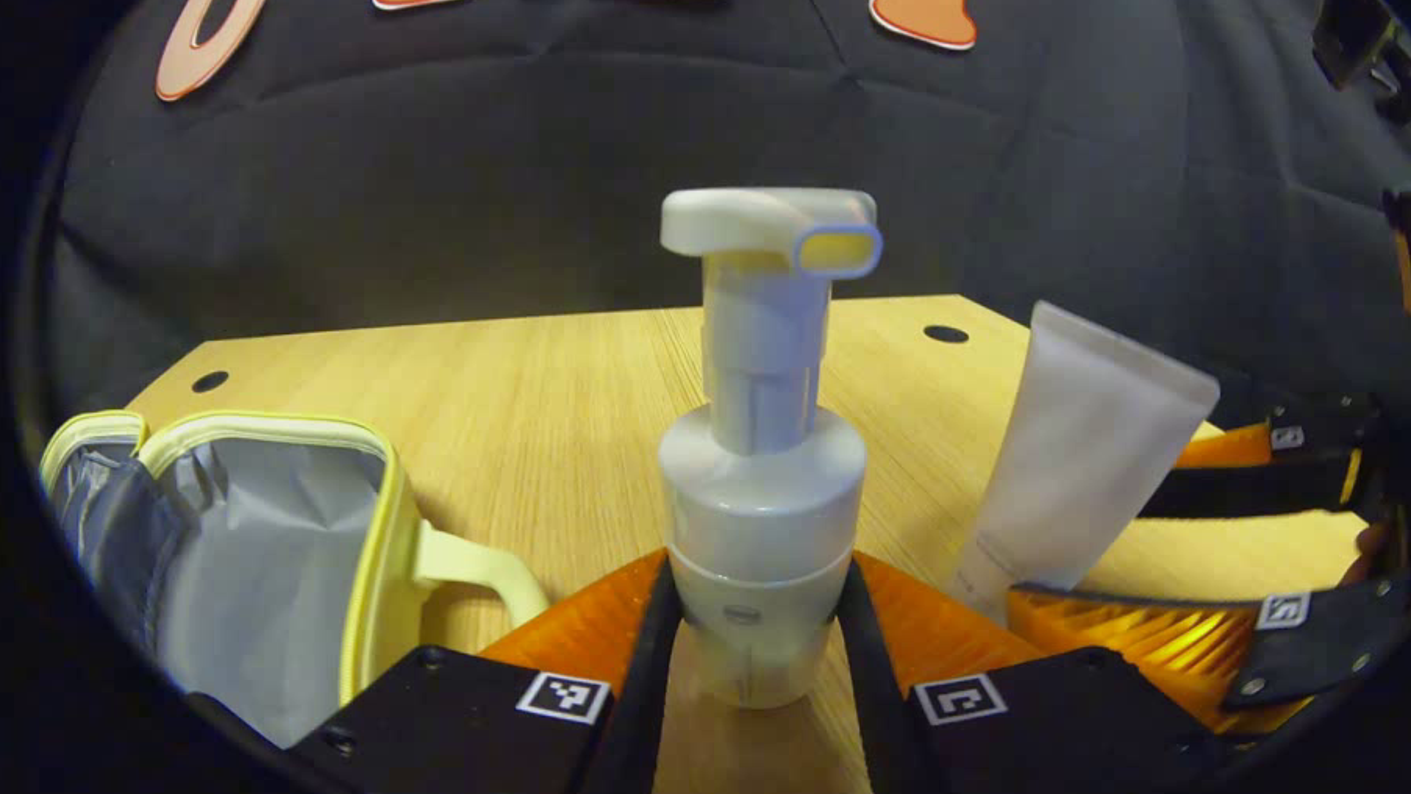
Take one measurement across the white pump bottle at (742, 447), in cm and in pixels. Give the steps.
True size ≈ 4.2 cm
Edge pixels: (660, 446), (866, 449)
Size in pixels = √((866 - 660)² + (449 - 446)²) = 206 px
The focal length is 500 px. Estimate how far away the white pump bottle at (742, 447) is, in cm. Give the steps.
Depth = focal length × true size / size in pixels = 500 × 4.2 / 206 = 10.2 cm
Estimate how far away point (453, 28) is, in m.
0.338
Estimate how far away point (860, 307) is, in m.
0.644
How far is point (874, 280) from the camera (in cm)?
67.5
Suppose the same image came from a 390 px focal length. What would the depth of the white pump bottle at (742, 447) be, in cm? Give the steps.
Depth = focal length × true size / size in pixels = 390 × 4.2 / 206 = 8.0 cm
